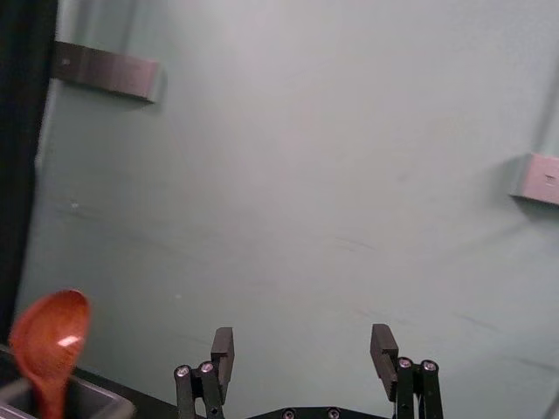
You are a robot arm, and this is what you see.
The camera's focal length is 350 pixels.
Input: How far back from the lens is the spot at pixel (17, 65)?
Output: It's about 78.5 centimeters away.
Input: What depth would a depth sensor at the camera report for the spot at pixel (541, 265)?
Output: Looks like 69.4 centimeters.
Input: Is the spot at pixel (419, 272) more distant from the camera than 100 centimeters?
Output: No
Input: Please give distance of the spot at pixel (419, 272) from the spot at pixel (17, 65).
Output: roughly 101.9 centimeters
